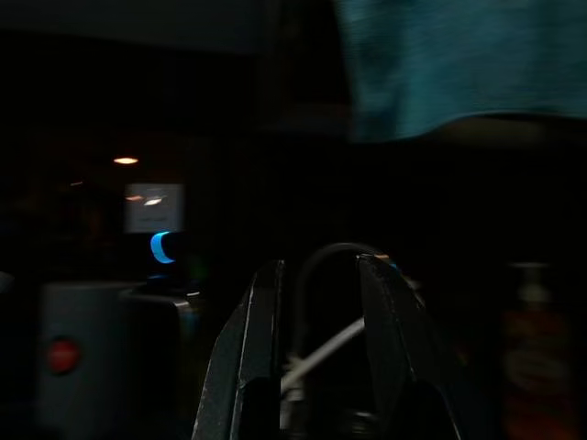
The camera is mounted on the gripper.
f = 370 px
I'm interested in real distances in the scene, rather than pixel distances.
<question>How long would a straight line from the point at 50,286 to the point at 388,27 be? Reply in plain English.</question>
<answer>I get 46.0 centimetres.</answer>
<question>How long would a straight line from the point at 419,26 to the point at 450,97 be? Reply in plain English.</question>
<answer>I get 6.6 centimetres.</answer>
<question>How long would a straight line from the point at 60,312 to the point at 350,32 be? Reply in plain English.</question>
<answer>I get 43.6 centimetres.</answer>
